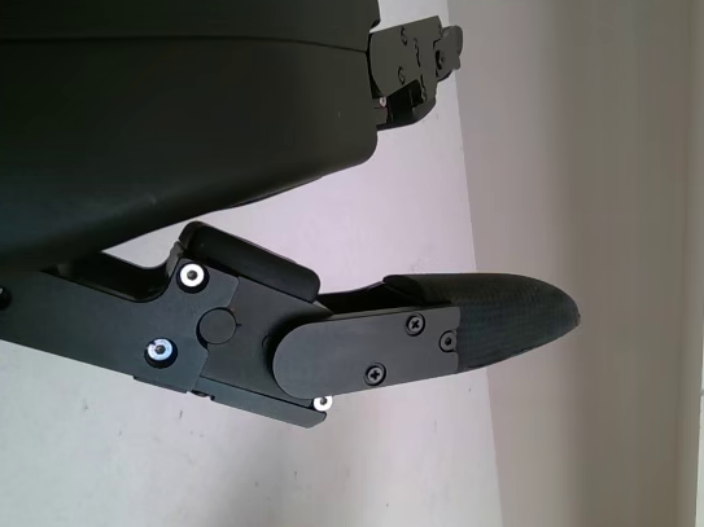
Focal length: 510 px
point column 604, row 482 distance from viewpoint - 39 cm
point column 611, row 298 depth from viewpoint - 34 cm
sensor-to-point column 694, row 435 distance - 33 cm
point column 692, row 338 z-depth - 32 cm
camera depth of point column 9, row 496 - 12 cm
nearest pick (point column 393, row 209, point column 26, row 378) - point column 26, row 378
